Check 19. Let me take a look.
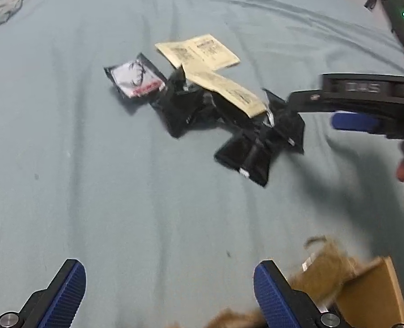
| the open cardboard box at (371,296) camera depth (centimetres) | 16.6 |
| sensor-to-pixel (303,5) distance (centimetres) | 55.7 |
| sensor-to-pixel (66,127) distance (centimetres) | 27.0 |
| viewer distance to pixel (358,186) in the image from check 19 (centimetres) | 28.4 |
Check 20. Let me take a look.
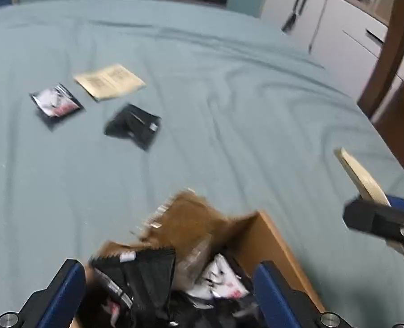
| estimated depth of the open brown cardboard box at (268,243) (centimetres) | 22.6 |
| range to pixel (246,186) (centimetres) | 35.1 |
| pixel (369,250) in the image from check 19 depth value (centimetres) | 24.3 |
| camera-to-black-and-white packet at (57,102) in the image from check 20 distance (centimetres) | 33.1 |
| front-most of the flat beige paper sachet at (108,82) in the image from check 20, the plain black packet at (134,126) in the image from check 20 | plain black packet |
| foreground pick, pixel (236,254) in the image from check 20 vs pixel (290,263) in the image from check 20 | pixel (290,263) in the image from check 20 |
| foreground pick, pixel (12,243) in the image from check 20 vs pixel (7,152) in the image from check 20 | pixel (12,243) in the image from check 20 |
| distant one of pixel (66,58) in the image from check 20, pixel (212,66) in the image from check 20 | pixel (212,66) in the image from check 20 |
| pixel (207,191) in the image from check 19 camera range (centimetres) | 25.3 |
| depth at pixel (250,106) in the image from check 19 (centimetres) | 27.6 |
